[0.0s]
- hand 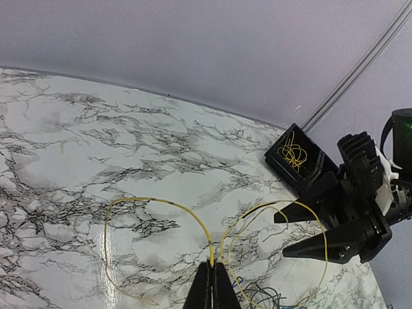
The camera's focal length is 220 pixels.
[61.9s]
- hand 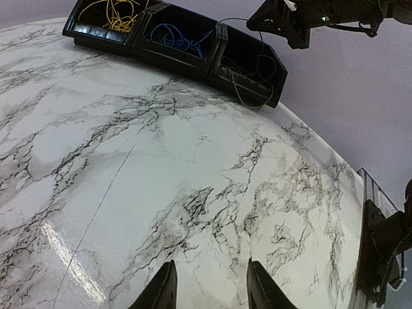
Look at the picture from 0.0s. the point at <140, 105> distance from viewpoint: 43.0 centimetres.
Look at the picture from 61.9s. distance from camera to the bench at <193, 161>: 22.4 centimetres.
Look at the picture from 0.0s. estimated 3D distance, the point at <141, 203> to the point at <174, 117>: 23.2 centimetres.
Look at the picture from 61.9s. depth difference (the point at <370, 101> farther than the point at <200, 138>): 11.0 centimetres.
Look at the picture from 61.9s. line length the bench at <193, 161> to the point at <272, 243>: 11.5 centimetres.
